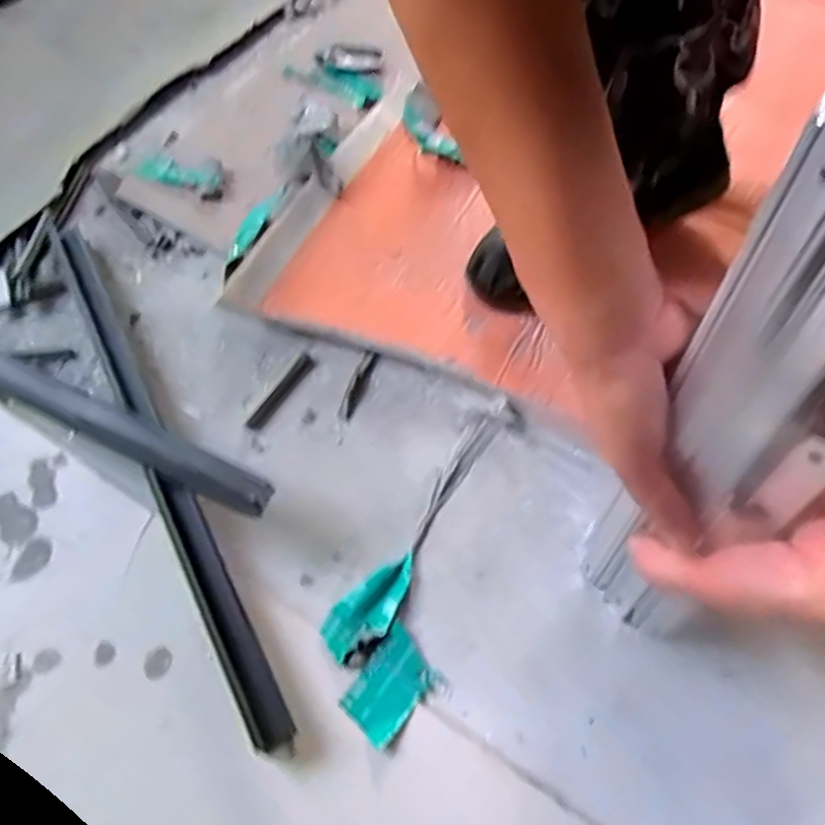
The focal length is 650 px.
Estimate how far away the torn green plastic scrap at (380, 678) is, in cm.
42.5
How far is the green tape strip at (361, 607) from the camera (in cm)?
44.9
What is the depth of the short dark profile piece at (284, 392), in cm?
53.5
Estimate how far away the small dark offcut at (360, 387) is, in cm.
53.8
